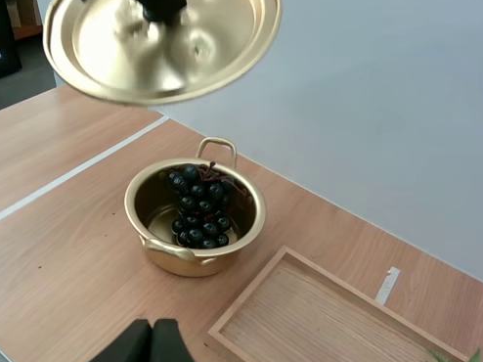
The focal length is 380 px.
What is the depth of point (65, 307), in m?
0.416
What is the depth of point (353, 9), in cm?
41.2
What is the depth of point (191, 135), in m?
0.663
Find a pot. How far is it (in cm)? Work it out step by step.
Location: (150, 202)
Endpoints: (172, 159), (225, 268)
Size in pixels = √((225 − 172)² + (268 − 159)²) = 121 px
True size ≈ 16.0 cm
Depth = focal length × true size / size in pixels = 380 × 16.0 / 121 = 50.2 cm
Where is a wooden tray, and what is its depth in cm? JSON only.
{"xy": [341, 360], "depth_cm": 39.6}
